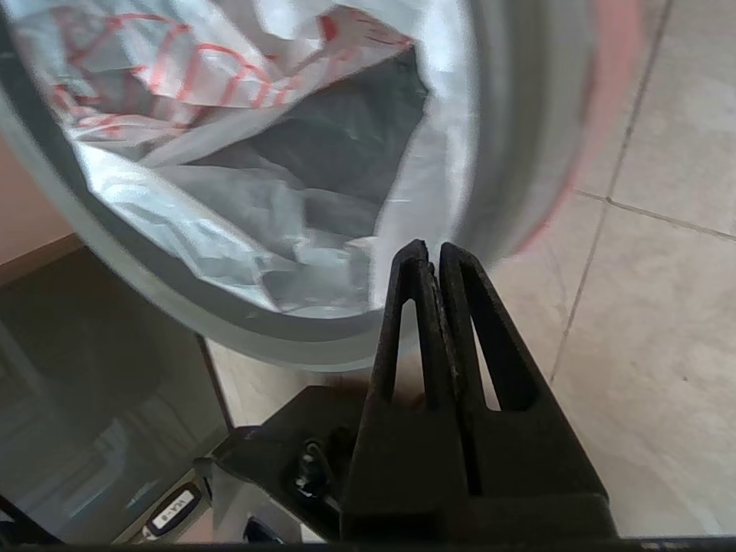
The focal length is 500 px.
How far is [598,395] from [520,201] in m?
0.414

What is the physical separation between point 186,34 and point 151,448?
3.529ft

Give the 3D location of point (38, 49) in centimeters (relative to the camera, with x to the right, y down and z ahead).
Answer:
(-15.1, -10.4, 23.5)

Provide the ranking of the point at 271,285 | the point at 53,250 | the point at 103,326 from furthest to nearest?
the point at 103,326
the point at 53,250
the point at 271,285

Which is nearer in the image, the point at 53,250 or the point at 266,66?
the point at 266,66

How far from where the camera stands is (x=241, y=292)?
0.251 metres

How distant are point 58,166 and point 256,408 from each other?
0.877m

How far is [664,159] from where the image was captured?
13.11 inches

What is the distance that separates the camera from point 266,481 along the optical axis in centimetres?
49.6

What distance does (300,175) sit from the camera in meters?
0.298

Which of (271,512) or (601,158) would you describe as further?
(271,512)

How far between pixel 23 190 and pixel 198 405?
0.695 meters

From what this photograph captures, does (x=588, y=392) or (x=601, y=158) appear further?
(x=588, y=392)

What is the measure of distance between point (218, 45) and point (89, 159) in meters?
0.086

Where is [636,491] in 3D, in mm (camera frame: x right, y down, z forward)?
(298, 239, 523)

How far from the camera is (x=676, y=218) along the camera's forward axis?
0.348 m

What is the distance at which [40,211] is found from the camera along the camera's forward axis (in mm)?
638

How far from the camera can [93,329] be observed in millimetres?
941

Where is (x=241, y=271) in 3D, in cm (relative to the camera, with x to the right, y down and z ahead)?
(-6.3, -0.3, 25.1)

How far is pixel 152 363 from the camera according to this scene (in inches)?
41.63

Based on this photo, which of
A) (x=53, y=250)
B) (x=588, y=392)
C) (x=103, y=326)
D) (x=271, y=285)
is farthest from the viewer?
(x=103, y=326)

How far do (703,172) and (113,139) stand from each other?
365 millimetres

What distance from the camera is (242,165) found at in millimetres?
278
